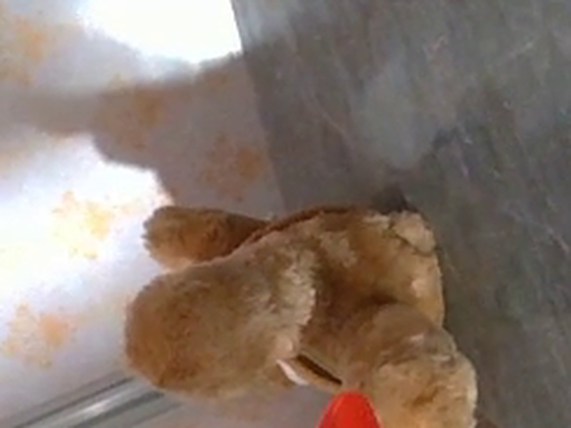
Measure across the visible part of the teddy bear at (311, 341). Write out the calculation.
Actual span ≈ 15.2 cm
Endpoints: (125, 325), (463, 354)
Apparent span = √((463 - 125)² + (354 - 325)²) = 339 px
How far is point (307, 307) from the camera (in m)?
0.446
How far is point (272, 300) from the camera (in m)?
0.424
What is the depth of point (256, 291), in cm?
41.7
